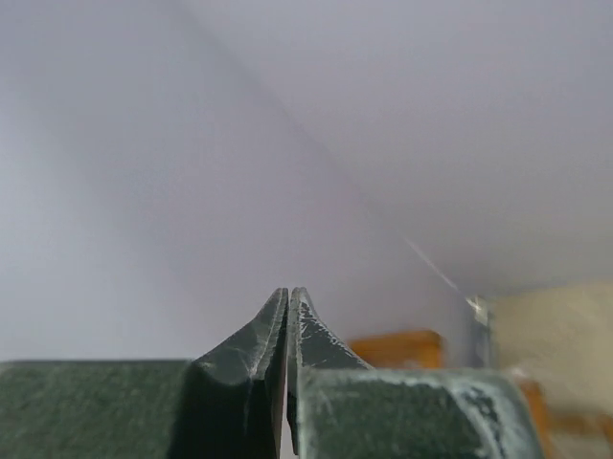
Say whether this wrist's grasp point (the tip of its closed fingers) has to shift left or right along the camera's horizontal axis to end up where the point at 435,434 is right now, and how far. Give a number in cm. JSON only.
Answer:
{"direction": "right", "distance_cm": 1.8}

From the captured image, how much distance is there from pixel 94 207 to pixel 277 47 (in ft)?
0.790

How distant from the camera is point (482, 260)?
584 mm

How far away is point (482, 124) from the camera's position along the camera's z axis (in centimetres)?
39.8

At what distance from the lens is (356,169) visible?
490 mm

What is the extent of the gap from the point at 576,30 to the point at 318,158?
0.865 feet

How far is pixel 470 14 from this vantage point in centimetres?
31.5

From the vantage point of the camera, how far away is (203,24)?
1.199 feet

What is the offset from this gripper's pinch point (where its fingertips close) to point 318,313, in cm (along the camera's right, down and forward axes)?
(1.5, 5.5, 22.3)

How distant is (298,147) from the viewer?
41.8cm

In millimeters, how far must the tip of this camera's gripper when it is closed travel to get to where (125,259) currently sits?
156

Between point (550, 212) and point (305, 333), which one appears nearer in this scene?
point (305, 333)

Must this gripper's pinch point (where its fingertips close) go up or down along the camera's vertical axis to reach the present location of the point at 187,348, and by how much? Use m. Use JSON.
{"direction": "down", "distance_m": 0.058}

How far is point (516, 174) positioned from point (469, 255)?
7.02 inches

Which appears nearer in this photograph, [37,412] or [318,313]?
[37,412]

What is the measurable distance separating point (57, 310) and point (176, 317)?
74mm

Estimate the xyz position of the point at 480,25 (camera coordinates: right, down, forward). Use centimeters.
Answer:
(14.7, -18.1, 32.0)

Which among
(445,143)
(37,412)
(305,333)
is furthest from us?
(445,143)

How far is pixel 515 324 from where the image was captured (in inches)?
23.43

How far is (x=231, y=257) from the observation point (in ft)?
1.029

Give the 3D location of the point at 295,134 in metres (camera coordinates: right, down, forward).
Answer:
(-0.018, -0.111, 0.421)

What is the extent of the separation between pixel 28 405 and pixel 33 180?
24.5cm

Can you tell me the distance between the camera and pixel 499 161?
16.90 inches

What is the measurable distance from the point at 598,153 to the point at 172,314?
1.468 ft

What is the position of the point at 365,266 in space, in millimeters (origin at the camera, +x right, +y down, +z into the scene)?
(65, 40, 451)

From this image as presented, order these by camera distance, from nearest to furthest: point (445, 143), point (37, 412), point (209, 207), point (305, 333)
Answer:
point (37, 412) < point (305, 333) < point (209, 207) < point (445, 143)

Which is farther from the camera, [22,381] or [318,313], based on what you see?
[318,313]
